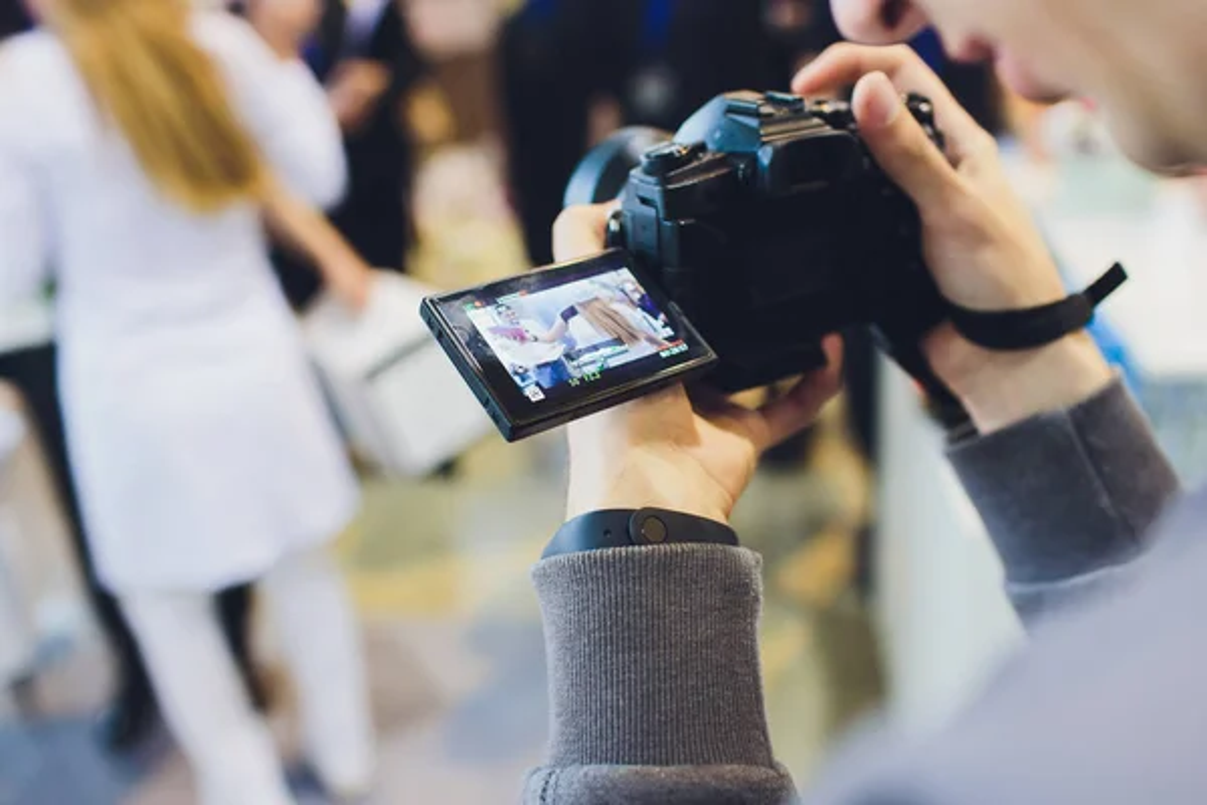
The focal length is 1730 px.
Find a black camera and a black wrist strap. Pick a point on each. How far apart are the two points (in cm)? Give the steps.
Black camera: at (705, 268), depth ≈ 68.0 cm
Black wrist strap: at (636, 532), depth ≈ 58.3 cm
Offset in the image plane ≈ 10.0 cm
Depth offset = 68.0 - 58.3 = 9.7 cm
Distance = sqrt(offset in the image plane^2 + depth offset^2) = sqrt(10.0^2 + 9.7^2) = 13.9 cm
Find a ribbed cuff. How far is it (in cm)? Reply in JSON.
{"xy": [654, 657], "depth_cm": 55.7}
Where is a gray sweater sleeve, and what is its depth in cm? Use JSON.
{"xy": [1067, 496], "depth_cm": 69.2}
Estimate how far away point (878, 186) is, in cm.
71.0
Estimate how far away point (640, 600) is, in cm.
56.3
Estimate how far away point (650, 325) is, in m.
0.653
